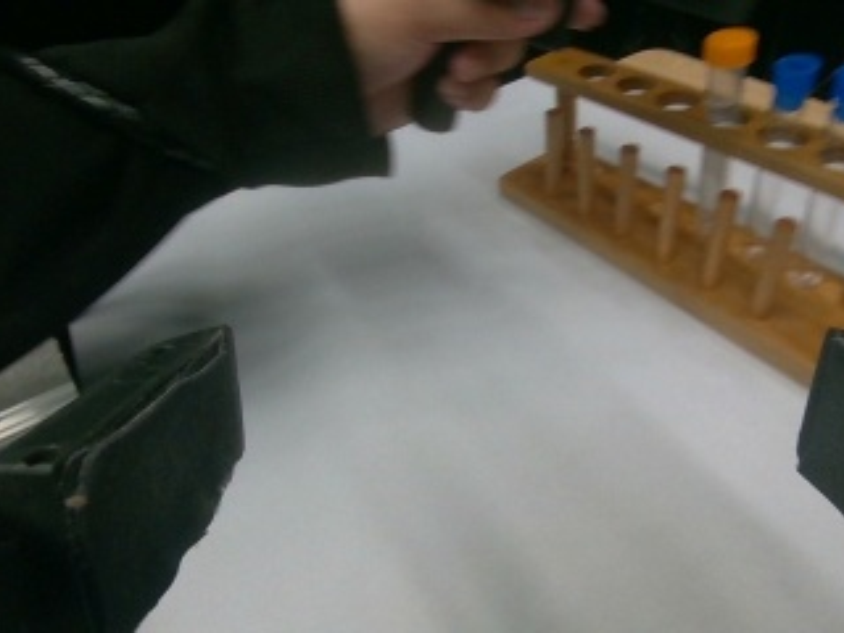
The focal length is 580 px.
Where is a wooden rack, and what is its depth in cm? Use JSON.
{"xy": [631, 217], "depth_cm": 33.0}
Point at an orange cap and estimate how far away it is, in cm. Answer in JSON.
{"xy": [731, 43], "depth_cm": 25.7}
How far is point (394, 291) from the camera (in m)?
0.353
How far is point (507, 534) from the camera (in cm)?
23.8
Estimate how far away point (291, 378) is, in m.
0.313
